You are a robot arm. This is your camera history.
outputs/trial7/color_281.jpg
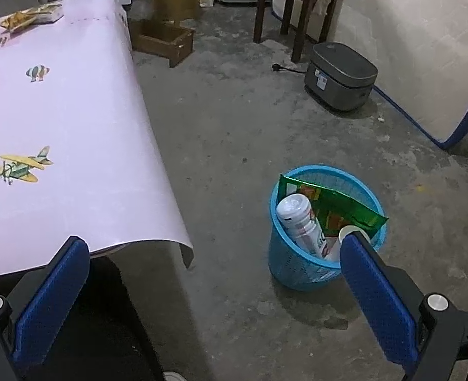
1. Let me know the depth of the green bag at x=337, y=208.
~605 mm
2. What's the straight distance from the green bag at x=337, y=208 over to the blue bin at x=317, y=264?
~130 mm
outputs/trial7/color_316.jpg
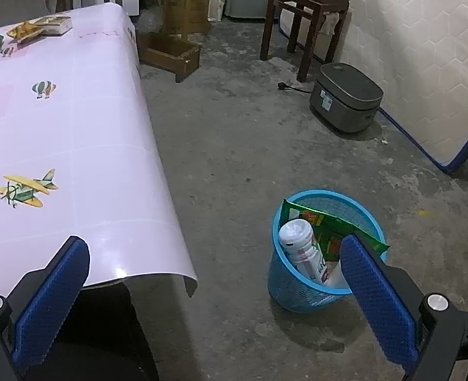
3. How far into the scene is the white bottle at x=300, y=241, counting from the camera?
~554 mm
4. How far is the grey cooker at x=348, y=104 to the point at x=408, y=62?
~441 mm
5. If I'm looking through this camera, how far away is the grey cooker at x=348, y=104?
~1119 mm
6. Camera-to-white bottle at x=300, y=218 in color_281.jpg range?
~559 mm
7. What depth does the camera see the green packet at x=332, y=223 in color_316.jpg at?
~582 mm
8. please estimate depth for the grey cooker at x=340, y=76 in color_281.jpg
~1095 mm
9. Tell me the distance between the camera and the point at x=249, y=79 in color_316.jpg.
~1429 mm
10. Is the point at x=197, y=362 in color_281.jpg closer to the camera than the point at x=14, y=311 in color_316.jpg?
no
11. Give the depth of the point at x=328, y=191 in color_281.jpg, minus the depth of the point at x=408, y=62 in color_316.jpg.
-616 mm
